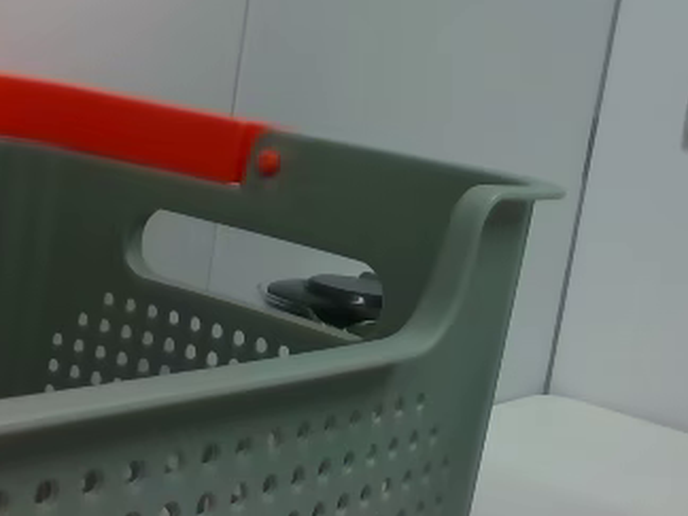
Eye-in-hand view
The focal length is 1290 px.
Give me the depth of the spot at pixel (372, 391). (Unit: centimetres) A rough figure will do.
About 30 cm
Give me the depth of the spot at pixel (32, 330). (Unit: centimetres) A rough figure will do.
About 49 cm
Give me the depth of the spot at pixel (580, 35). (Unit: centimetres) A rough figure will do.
About 89 cm
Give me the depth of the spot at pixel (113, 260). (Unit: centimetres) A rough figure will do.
About 48 cm
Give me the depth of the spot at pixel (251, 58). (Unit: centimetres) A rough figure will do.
About 62 cm
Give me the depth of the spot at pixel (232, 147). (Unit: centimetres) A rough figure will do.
About 45 cm
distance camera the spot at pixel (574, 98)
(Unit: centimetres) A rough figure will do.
About 90 cm
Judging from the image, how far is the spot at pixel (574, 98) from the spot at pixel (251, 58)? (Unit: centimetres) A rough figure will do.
About 34 cm
